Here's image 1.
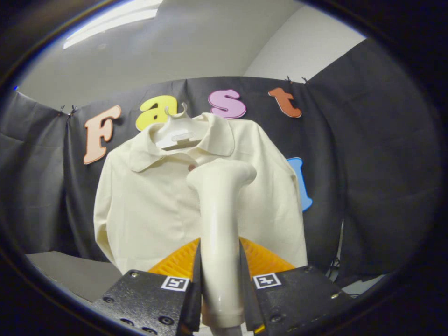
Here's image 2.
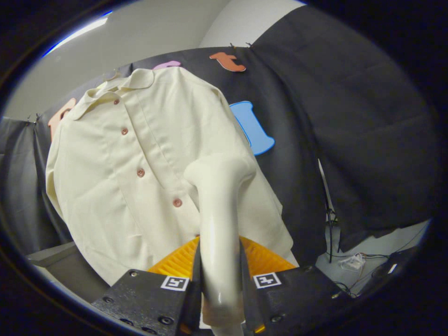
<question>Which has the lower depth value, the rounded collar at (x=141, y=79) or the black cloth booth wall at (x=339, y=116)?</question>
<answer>the rounded collar</answer>
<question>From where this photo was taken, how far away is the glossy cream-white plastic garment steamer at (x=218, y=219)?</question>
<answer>125 mm</answer>
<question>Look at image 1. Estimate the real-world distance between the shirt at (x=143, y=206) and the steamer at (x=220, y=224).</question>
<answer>191 mm</answer>
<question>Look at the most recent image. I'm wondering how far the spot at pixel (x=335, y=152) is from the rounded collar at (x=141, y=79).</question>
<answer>915 mm</answer>
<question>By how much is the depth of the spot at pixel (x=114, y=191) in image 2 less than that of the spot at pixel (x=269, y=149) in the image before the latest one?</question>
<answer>134 mm</answer>
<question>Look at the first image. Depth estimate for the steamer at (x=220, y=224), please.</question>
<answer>122 mm</answer>
